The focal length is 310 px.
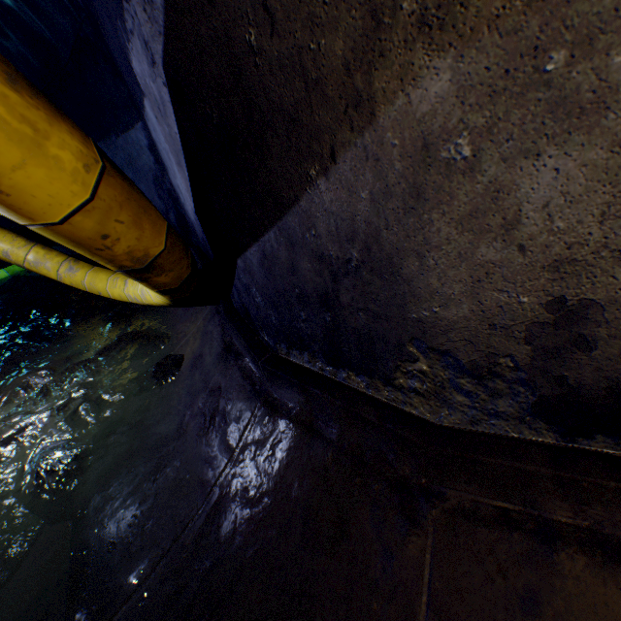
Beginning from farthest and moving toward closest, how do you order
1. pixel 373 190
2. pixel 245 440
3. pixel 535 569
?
pixel 245 440 > pixel 535 569 > pixel 373 190

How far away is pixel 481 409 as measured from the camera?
41.6 inches

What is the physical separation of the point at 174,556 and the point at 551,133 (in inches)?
82.9

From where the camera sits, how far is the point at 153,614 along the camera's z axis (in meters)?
1.34

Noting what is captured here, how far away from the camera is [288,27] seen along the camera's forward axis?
757 mm

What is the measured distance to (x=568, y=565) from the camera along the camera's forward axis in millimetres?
954

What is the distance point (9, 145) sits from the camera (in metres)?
0.92

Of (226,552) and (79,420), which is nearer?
(226,552)

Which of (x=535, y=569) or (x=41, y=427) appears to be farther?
(x=41, y=427)

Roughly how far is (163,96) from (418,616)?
7.22 feet

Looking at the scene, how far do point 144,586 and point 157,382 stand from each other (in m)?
1.52

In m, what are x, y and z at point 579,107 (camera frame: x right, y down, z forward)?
(0.50, -0.38, 0.57)

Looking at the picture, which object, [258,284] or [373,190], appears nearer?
[373,190]

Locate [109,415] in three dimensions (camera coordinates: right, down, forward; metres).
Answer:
(-1.65, 0.86, 2.55)

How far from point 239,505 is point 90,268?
432 centimetres

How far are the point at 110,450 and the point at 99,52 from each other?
4125 millimetres

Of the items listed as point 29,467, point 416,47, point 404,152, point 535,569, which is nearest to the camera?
point 416,47

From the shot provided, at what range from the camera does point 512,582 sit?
98 centimetres

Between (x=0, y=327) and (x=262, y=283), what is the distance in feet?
17.4

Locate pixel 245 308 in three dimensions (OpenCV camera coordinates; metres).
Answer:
(-0.41, -0.02, 1.96)

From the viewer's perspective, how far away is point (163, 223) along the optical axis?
1657 mm

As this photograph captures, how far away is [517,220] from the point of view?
71 centimetres

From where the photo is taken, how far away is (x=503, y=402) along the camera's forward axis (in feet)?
3.30
